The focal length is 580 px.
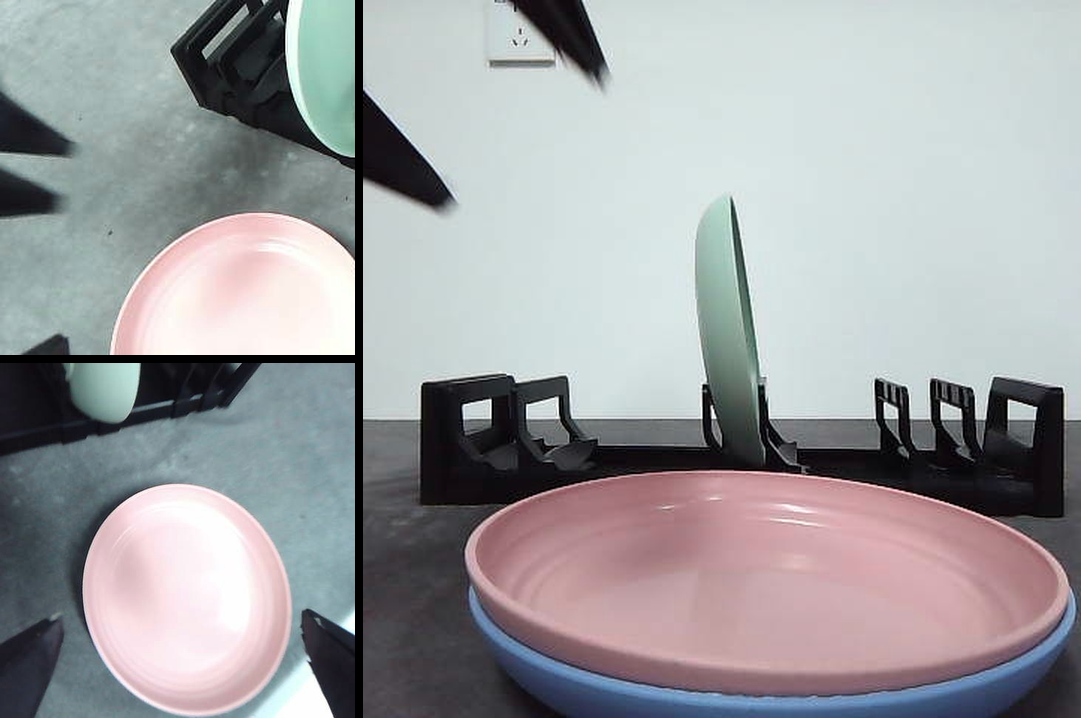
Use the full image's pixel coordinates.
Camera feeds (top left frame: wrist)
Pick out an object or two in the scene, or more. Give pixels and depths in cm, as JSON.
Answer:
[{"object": "grey table", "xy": [149, 100], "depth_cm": 66.7}]

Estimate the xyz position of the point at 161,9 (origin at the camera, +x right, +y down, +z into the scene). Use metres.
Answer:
(-0.018, -0.213, 0.764)

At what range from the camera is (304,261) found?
44.9 cm

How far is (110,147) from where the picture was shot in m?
0.644

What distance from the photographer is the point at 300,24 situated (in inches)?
15.19

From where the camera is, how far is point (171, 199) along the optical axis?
0.565 metres

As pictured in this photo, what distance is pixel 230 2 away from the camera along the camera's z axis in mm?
587

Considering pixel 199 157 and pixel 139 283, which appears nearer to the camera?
pixel 139 283

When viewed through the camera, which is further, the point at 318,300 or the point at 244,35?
the point at 244,35

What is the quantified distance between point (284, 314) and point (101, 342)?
0.535ft

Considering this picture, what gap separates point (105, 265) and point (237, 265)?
13.7 centimetres

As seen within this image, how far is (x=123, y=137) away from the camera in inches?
25.43

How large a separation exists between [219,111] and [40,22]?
0.375 meters

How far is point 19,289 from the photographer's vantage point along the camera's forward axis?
572mm

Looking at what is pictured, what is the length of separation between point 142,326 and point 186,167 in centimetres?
17.9

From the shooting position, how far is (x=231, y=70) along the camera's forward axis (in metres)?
0.557

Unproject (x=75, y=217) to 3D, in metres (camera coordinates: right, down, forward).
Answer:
(-0.102, 0.041, 0.602)

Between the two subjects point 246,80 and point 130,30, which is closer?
point 246,80
